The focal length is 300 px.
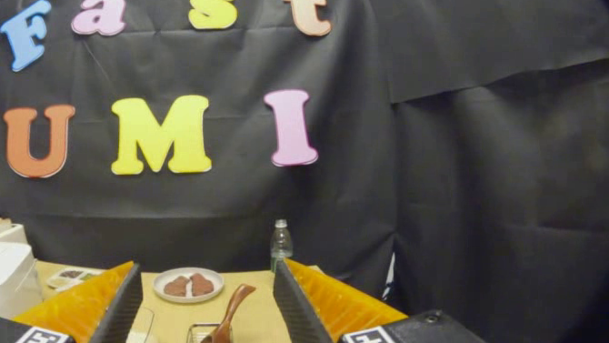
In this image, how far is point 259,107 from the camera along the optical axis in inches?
40.17

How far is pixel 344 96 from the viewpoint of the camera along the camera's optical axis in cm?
110.8

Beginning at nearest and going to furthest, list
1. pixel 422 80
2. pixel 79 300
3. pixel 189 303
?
1. pixel 79 300
2. pixel 189 303
3. pixel 422 80

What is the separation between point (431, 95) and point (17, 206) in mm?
1593

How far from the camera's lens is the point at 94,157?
2.673 feet

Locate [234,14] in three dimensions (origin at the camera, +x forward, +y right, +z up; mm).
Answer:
(973, -226, 699)

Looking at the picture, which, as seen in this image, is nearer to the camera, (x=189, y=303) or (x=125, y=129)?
(x=189, y=303)

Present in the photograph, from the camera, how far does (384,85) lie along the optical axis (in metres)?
1.142

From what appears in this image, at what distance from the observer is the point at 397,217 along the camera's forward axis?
1.173 m

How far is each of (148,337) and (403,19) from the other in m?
1.391

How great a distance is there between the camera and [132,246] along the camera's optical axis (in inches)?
34.24

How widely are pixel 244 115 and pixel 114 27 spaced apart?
64.6cm

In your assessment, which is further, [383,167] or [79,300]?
[383,167]

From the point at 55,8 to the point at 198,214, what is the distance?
3.759 feet

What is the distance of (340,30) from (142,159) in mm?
964

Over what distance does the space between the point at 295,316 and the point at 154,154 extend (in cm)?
94.8

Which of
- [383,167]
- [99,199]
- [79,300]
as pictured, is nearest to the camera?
[79,300]

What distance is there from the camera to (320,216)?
3.630 ft

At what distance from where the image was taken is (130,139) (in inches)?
34.17

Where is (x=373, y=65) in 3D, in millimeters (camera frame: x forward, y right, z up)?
(1123, 312, 472)

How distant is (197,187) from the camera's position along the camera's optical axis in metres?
0.955

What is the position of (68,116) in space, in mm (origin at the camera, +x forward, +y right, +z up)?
(765, -816, 218)

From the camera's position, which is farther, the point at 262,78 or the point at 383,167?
the point at 383,167
